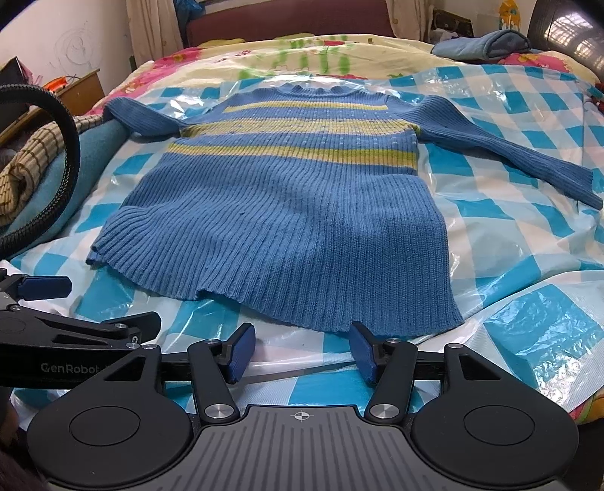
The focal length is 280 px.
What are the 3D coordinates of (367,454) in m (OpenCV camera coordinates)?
(0.012, 0.037, 0.043)

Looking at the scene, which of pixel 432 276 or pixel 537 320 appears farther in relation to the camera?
pixel 432 276

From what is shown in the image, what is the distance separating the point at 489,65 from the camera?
0.40 m

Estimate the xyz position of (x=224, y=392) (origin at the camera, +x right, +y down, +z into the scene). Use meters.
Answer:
(-0.020, 0.033, 0.064)

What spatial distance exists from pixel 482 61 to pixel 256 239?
85.3 cm

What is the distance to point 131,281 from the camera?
8.25 inches

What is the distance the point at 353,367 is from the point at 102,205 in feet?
1.18

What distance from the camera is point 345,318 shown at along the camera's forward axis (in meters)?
0.16

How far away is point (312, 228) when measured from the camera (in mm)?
204

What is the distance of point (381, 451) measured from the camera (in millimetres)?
44

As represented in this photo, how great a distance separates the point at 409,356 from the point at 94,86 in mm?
1841

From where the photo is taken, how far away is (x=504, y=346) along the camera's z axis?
111 millimetres

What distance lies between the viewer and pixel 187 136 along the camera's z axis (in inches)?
15.11

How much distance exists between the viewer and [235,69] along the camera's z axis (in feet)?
1.97

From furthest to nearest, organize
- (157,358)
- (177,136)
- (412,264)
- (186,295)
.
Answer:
(177,136) → (186,295) → (412,264) → (157,358)

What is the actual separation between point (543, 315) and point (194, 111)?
1.989 ft
